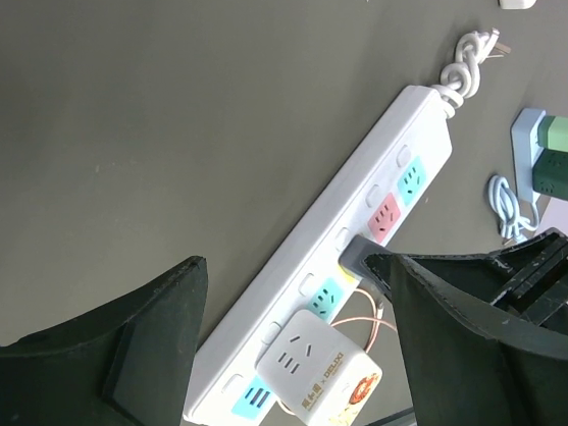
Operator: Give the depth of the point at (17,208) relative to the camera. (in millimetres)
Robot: Looks like 174 mm.
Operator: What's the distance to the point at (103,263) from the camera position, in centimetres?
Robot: 20.9 cm or so.
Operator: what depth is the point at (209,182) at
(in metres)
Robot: Looks like 0.235 m.
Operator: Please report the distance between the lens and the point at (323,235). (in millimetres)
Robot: Close to 276 mm.
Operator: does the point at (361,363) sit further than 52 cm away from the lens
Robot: No.
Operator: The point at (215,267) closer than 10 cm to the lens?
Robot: No.
